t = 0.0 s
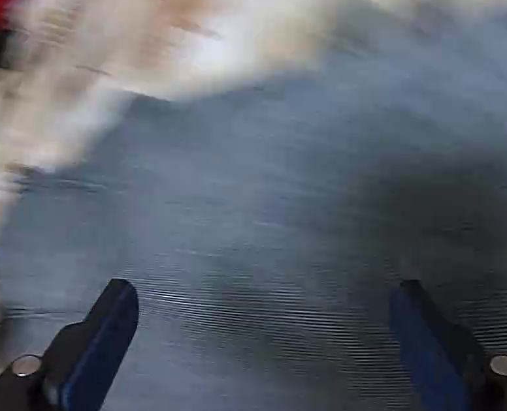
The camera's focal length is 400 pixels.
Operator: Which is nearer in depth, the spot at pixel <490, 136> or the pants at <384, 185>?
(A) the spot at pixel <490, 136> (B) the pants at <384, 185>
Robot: (A) the spot at pixel <490, 136>
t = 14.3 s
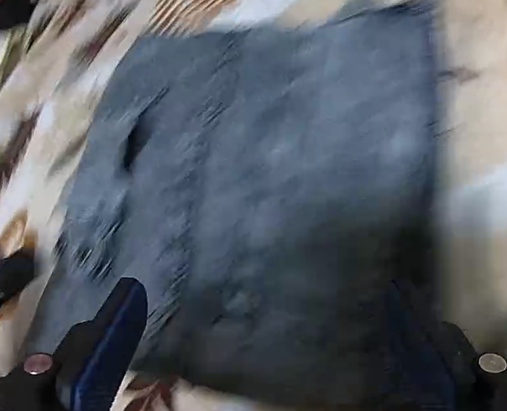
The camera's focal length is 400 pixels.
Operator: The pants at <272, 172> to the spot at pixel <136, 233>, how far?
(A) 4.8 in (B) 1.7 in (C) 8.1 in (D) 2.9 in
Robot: (D) 2.9 in
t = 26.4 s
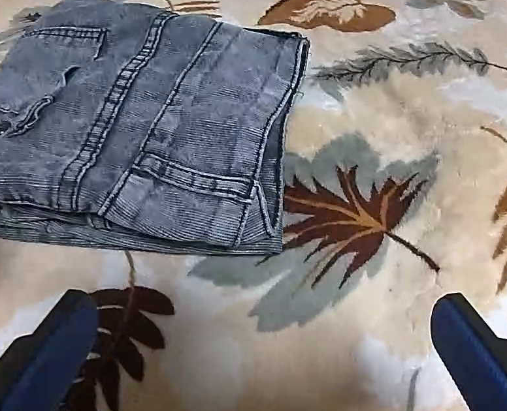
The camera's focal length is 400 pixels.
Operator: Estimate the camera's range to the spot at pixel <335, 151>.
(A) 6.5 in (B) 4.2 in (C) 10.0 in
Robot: (C) 10.0 in
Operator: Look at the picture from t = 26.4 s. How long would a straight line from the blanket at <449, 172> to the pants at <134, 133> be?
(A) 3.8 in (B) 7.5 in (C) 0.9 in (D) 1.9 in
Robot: (B) 7.5 in
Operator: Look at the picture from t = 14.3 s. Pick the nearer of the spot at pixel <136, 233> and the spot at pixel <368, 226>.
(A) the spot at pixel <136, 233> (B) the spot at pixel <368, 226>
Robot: (B) the spot at pixel <368, 226>
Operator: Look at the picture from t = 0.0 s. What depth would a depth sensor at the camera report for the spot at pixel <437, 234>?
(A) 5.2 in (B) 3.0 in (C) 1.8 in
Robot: (A) 5.2 in
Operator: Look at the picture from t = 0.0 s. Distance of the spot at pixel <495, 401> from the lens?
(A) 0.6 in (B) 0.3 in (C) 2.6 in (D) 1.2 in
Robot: (C) 2.6 in
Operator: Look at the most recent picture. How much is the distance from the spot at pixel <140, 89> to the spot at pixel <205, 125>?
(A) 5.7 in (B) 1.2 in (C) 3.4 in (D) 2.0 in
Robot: (D) 2.0 in
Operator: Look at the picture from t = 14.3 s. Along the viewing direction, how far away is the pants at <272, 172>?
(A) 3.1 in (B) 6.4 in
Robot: (B) 6.4 in
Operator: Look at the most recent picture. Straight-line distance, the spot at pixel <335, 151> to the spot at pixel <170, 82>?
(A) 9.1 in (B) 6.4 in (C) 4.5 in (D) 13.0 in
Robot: (C) 4.5 in
